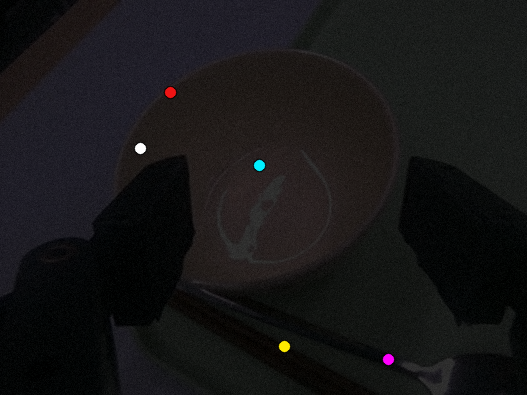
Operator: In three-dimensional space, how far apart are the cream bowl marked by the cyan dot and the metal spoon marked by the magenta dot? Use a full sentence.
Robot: As the crow flies, the cream bowl marked by the cyan dot to the metal spoon marked by the magenta dot is 118 mm.
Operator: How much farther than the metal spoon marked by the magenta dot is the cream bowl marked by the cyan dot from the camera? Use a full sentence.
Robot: From the camera, the cream bowl marked by the cyan dot is more distant than the metal spoon marked by the magenta dot by 48 mm.
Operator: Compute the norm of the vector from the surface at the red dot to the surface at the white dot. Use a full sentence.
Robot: Measured point to point, the surface at the red dot and the surface at the white dot are 32 mm apart.
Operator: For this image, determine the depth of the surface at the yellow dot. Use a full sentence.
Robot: The surface at the yellow dot has a depth from the camera of 167 mm.
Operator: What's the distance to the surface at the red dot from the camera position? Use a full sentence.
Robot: Seen from the camera, the surface at the red dot lies at a depth of 178 mm.
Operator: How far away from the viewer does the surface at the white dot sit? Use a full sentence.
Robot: The photo places the surface at the white dot at a depth of 171 mm.
